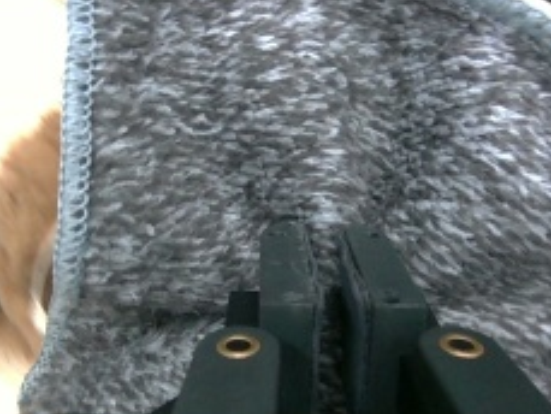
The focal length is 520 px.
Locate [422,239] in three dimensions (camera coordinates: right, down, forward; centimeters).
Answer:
(3.4, 0.8, 12.0)

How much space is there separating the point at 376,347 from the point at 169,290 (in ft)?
0.171

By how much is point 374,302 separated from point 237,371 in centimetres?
2.4

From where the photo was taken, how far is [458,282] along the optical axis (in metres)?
0.119

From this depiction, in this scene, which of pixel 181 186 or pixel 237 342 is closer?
pixel 237 342

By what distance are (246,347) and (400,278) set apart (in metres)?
0.028

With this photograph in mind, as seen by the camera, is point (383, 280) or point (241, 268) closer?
point (383, 280)

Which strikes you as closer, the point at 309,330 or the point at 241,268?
the point at 309,330

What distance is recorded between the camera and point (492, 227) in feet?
0.387

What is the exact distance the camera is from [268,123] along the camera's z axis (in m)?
0.120

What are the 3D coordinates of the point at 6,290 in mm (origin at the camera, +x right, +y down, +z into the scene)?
(-134, 41, 257)

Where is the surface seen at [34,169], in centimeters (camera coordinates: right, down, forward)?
(-13.3, -2.1, 28.9)

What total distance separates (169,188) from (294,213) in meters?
0.028

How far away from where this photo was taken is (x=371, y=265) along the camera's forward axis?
0.089 meters

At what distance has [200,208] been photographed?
11.7cm

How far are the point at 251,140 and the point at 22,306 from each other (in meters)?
0.191

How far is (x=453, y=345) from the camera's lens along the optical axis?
71mm

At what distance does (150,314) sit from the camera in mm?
113

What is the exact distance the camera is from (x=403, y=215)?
12.3cm

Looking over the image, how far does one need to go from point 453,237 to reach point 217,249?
5.3cm

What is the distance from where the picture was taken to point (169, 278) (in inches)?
4.46
